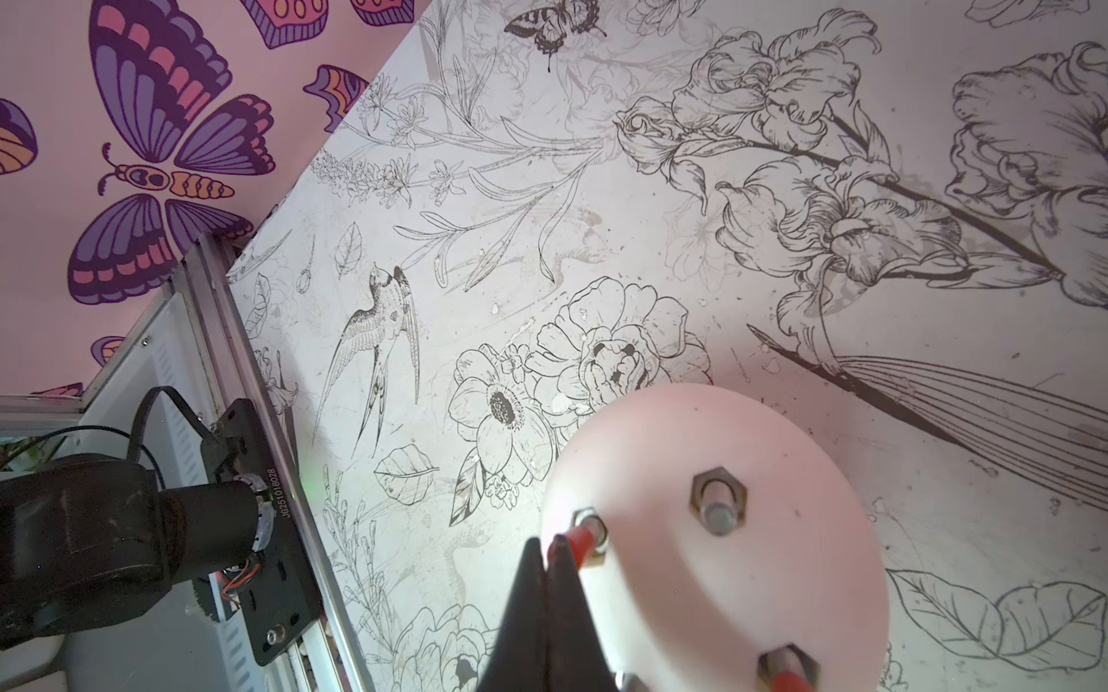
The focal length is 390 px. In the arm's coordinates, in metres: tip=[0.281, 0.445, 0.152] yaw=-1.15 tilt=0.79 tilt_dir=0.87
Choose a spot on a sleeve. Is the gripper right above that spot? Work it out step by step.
Sleeve: at (581, 537)
Spot straight below the gripper: (577, 539)
Error right in the picture ≈ 0.001 m
Error up in the picture ≈ 0.001 m
Picture right, in the arm's axes = (cos(yaw), sin(yaw)) = (cos(-1.15), sin(-1.15)) = (0.408, -0.913)
Picture up, in the arm's axes = (-sin(yaw), cos(yaw)) = (0.913, 0.408)
Move = error right * picture right + error up * picture up = 0.001 * (0.408, -0.913) + 0.001 * (0.913, 0.408) = (0.001, -0.001) m
Target = tip + move = (0.281, 0.445) + (0.001, -0.001) = (0.282, 0.444) m
Length of the move = sqrt(0.001^2 + (-0.001)^2) = 0.001 m
Lined up (within 0.02 m)? 0.001 < 0.02, so yes
